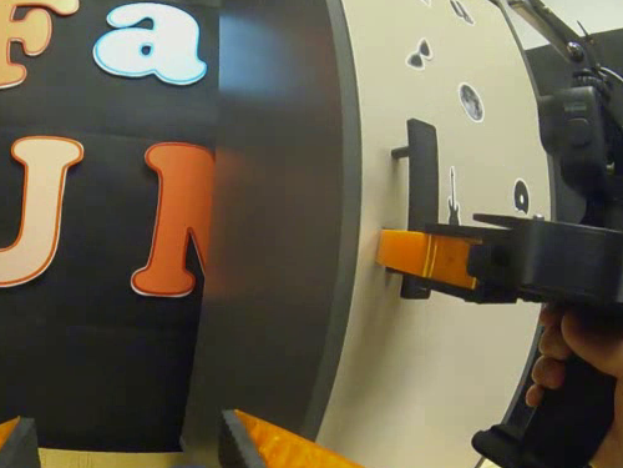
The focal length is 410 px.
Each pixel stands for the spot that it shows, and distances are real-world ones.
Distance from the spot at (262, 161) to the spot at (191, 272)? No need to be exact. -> 302 millimeters
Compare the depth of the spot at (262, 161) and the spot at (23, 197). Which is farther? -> the spot at (23, 197)
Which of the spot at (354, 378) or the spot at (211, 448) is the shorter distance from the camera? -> the spot at (354, 378)
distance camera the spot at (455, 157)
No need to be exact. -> 349 millimeters
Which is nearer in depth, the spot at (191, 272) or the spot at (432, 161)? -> the spot at (432, 161)
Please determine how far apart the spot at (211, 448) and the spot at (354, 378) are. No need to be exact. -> 263 millimeters
